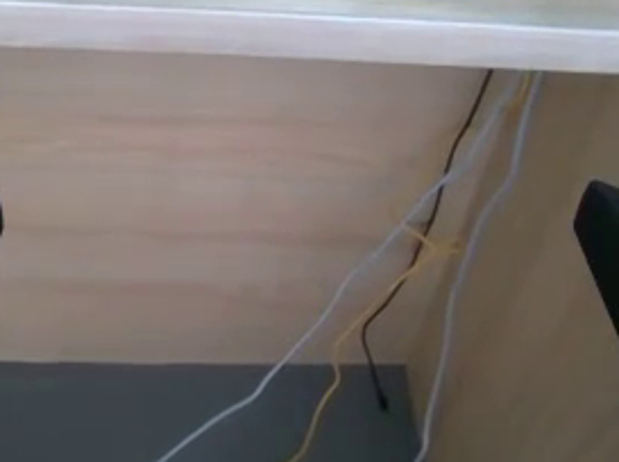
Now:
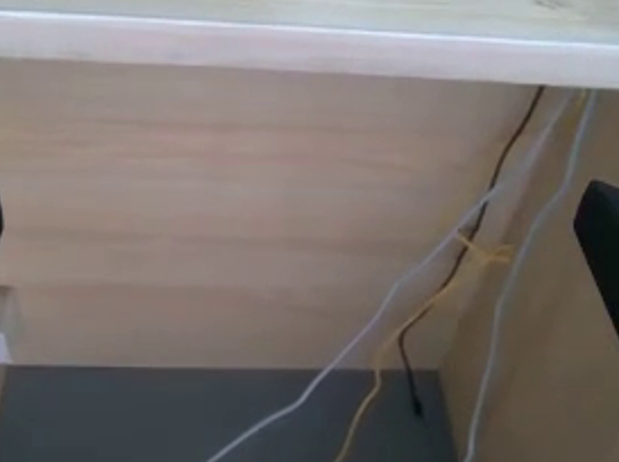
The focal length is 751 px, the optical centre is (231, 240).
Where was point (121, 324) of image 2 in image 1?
[83, 320]
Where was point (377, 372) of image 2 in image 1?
[336, 367]
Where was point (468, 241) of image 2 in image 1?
[422, 234]
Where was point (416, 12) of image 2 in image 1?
out of view
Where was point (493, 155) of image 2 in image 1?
[442, 147]
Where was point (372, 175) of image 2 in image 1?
[324, 168]
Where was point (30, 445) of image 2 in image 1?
out of view
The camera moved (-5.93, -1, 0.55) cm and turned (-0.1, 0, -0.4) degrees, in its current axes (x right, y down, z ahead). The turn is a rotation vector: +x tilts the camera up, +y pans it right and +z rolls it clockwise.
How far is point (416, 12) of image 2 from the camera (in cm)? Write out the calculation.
Match in image 1: out of view, so can't triangulate
Depth by eye ≈ 27.7 cm
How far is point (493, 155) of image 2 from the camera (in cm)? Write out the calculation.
Match in image 1: (442, 147)
Lens distortion: small
Without the rotation = (442, 147) rotated by (0.1, 0, 0.4) degrees = (443, 147)
Shift in x = 443 - 493 = -50 px
Pixels from centre = 443 - 231 = 212 px
Depth = (focal length × move right - pixels from centre × move ahead) / shift = (751 × (-5.93) - 212 × 0.55) / (-50) = (-4453.43 - 116.6) / (-50) = -4570.03 / (-50) = 91.4 cm
